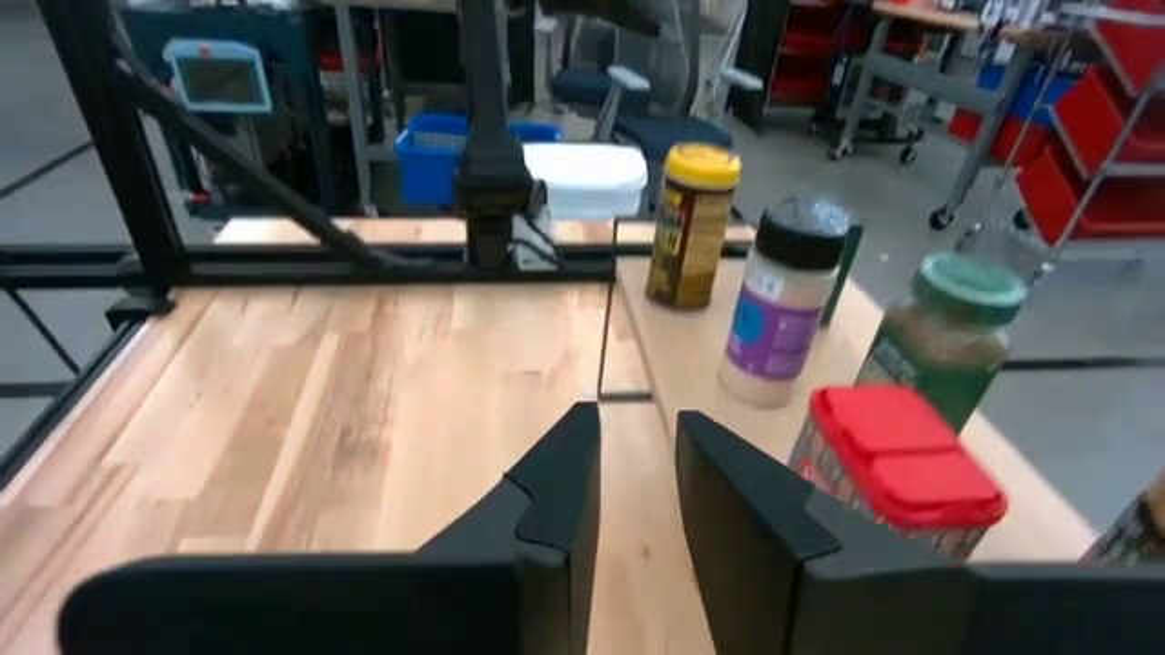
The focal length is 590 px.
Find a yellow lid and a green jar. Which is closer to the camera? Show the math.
Yellow lid: pixel (701, 164), depth ≈ 36.9 cm
Green jar: pixel (940, 346), depth ≈ 26.6 cm
Compare the depths: 26.6 < 36.9
Answer: green jar
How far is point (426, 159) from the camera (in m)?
2.020
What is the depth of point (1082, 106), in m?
2.519
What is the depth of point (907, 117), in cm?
370.9
